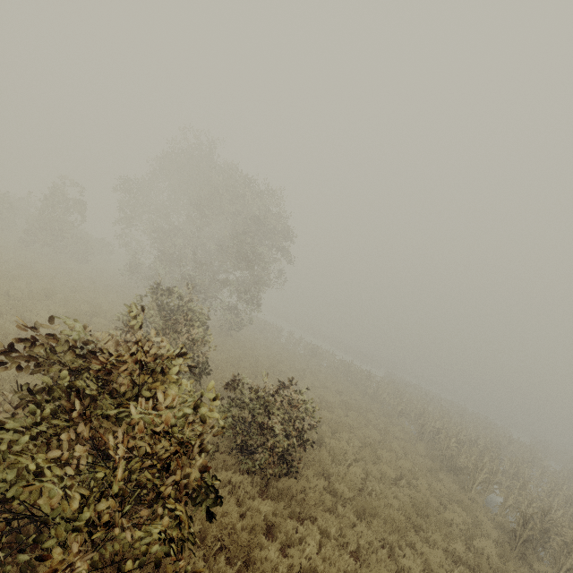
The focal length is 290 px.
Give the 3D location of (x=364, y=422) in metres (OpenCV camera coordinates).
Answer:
(4.37, 7.57, 15.99)

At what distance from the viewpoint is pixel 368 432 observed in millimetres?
13945

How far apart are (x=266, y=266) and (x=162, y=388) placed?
16.9 metres

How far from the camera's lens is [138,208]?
25.7m

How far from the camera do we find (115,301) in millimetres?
17734

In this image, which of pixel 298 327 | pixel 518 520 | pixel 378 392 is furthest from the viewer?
pixel 298 327

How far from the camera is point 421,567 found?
6734 millimetres

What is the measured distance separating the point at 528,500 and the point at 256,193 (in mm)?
22655

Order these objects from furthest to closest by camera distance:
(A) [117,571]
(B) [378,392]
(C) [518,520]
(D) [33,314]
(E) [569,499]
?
(B) [378,392] → (E) [569,499] → (D) [33,314] → (C) [518,520] → (A) [117,571]

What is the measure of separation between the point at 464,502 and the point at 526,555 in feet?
6.70

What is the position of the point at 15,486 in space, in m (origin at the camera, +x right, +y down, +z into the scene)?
(-2.80, 2.07, 2.96)

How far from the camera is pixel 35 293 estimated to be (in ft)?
41.7

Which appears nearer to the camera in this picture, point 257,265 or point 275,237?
point 257,265

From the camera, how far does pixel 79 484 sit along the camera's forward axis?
2984 millimetres

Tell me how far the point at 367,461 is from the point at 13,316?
1445 centimetres

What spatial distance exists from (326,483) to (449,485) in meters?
7.57

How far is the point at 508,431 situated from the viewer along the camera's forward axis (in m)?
34.4

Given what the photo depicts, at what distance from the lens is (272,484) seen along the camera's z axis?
24.4 feet

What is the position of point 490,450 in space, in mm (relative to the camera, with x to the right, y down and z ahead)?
(12308, 9928, 17312)

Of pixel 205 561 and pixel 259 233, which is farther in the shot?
pixel 259 233

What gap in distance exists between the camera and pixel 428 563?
22.9 ft

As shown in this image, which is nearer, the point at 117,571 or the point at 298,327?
the point at 117,571
